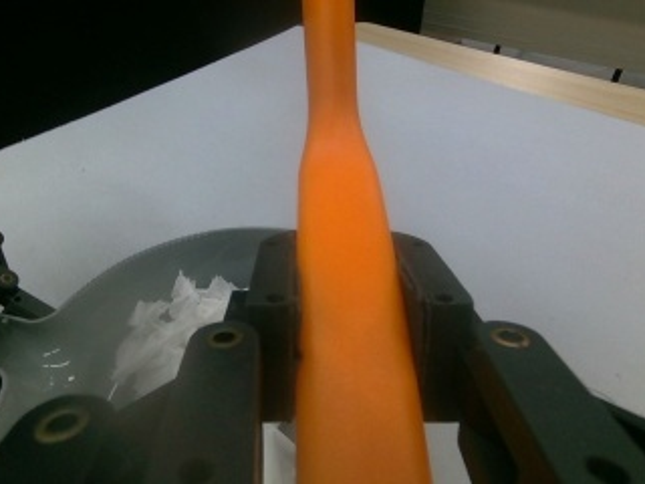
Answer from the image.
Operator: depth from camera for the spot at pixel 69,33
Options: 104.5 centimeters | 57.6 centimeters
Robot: 57.6 centimeters
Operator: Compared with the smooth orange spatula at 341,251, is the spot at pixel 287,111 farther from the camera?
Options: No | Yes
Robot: Yes
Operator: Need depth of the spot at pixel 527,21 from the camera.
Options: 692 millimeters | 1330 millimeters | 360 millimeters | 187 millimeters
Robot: 1330 millimeters
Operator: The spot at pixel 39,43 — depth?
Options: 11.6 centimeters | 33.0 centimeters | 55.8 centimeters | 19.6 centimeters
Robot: 55.8 centimeters
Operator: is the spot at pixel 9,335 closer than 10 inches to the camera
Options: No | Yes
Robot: Yes
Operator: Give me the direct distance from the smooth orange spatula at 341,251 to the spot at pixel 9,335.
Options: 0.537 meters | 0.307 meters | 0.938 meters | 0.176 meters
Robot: 0.176 meters
